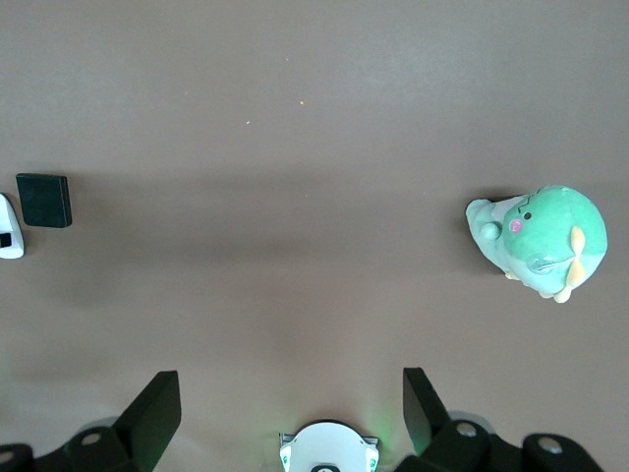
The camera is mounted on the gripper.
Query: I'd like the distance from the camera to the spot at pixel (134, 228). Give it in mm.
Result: 618
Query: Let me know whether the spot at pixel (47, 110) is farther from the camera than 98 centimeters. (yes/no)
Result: no
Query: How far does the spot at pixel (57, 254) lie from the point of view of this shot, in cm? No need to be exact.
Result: 64
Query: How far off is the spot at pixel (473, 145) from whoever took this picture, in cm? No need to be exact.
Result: 54
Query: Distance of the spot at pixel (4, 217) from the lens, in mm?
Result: 609
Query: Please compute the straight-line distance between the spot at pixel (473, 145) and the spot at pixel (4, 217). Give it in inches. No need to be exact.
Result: 29
